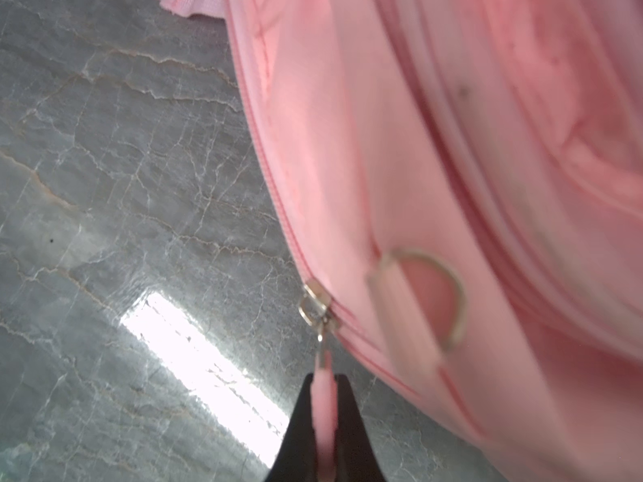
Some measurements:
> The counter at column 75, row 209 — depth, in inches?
6.1in
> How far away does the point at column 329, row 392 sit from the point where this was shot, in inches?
3.3in
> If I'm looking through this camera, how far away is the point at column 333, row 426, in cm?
7.5cm
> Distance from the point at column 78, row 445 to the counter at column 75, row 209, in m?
0.116m
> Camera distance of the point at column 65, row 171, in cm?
15.8cm
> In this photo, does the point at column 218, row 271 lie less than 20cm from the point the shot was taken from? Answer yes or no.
yes
